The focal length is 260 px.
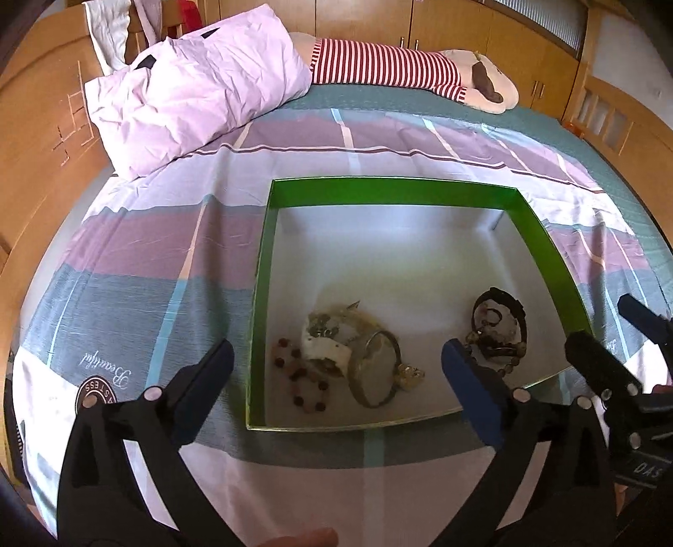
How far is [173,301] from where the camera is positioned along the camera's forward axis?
0.227 meters

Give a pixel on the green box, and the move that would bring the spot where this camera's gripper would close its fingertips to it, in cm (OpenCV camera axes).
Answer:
(391, 187), offset (5.4, -11.3, 10.9)

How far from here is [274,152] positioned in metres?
0.391

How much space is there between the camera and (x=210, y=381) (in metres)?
0.078

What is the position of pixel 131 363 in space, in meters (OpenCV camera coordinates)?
(-0.202, 0.094, 0.183)

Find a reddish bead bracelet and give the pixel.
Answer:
[301,383]

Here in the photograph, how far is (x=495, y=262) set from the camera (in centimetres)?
26.4

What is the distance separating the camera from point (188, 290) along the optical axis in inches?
9.22

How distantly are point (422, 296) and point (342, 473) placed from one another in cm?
17.4

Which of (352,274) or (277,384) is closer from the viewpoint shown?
(277,384)

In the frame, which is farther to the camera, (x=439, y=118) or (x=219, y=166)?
(x=439, y=118)

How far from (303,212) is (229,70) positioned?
0.423m

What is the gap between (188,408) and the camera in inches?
2.40

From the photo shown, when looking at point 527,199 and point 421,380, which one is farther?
point 527,199

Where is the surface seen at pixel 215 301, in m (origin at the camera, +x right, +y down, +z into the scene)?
(-0.114, 0.031, 0.225)

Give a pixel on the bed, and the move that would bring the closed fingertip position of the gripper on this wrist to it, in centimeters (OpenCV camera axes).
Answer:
(147, 261), offset (-23.0, -4.3, 12.5)

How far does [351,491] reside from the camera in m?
0.139

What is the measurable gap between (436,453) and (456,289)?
15.9 cm

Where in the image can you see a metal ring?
(377, 368)

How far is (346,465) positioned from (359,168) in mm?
368

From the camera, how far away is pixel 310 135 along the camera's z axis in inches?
16.99
